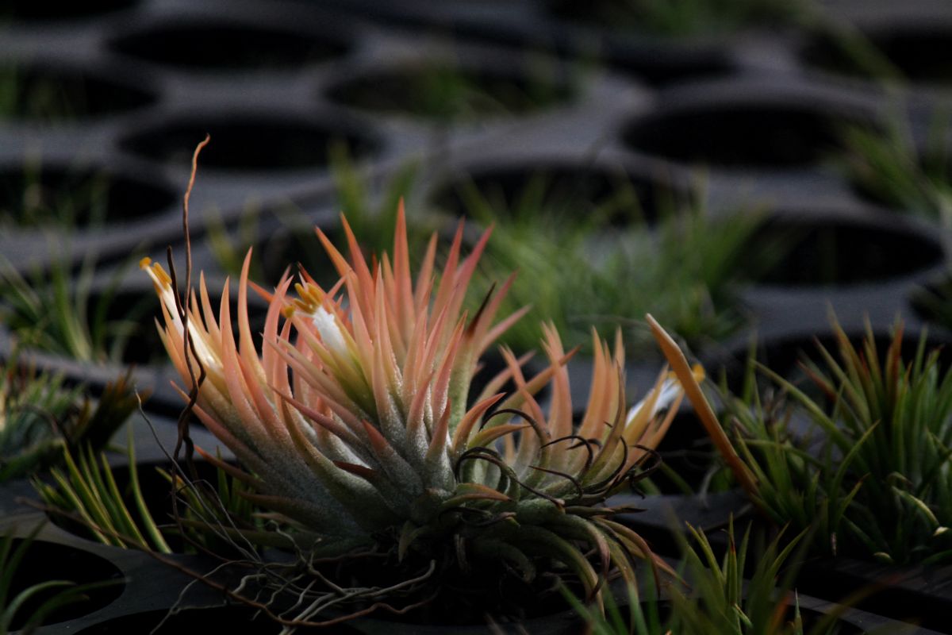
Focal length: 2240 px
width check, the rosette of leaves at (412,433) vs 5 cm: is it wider yes
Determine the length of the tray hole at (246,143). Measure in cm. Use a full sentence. The longest side of the tray hole at (246,143) is approximately 8 cm.
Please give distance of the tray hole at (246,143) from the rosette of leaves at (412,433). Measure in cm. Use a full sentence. Measured point to point, the tray hole at (246,143) and the rosette of leaves at (412,433) are 35 cm apart.
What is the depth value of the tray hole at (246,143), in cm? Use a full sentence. The tray hole at (246,143) sits 76 cm from the camera.
